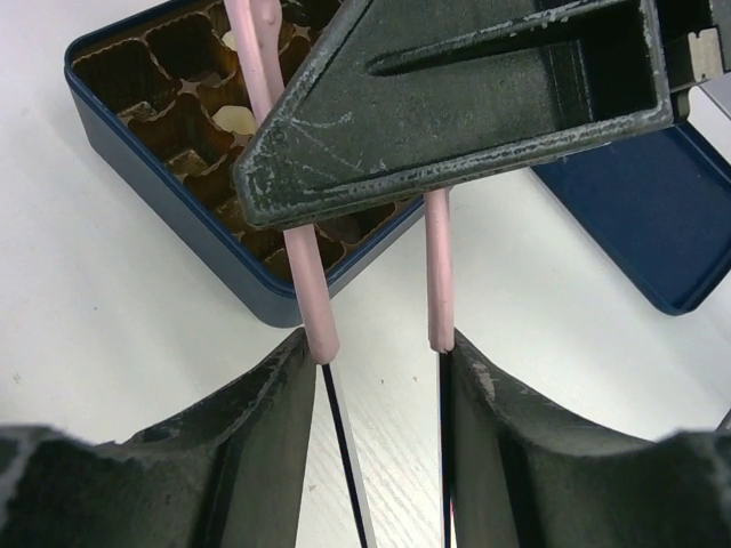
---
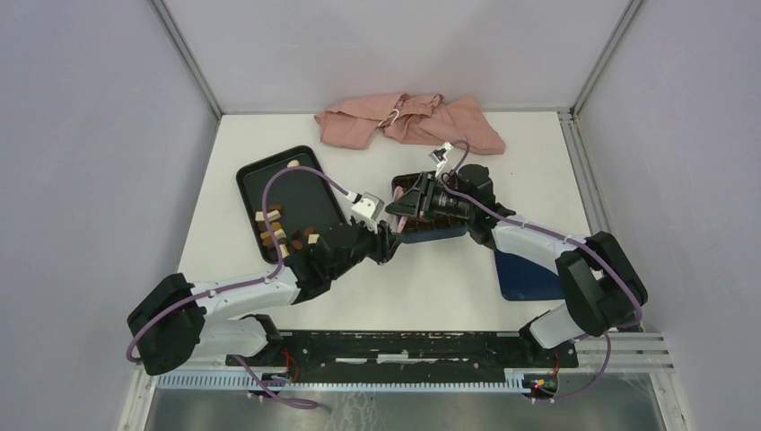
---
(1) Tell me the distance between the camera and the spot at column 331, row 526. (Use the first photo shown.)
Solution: Around 25.3 cm.
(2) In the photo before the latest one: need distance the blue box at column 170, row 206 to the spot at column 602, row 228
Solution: Around 31.1 cm.
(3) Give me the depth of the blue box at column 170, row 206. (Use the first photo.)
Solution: Around 26.3 cm.
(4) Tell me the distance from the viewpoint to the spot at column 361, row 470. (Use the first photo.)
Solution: Around 26.8 cm.
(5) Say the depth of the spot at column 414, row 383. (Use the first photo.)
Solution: Around 29.5 cm.
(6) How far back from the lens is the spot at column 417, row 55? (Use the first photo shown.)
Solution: Around 9.4 cm.
